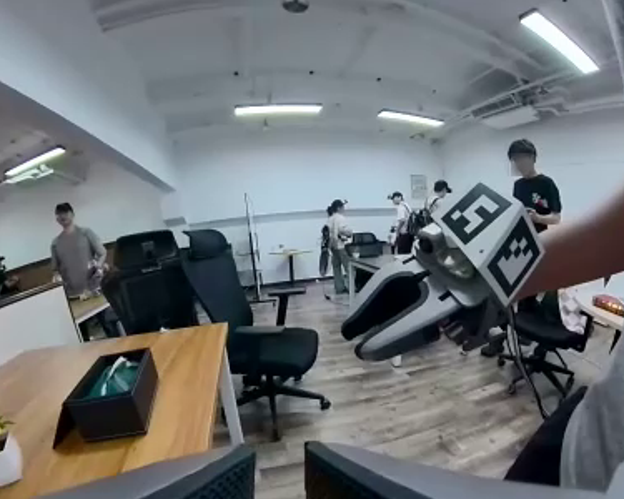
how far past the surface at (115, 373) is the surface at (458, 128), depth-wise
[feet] 15.6ft.
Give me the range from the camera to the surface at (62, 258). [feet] 6.1ft.
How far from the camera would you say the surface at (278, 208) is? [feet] 15.9ft.
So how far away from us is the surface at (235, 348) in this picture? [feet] 3.9ft.
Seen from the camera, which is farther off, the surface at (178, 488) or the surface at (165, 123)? The surface at (165, 123).
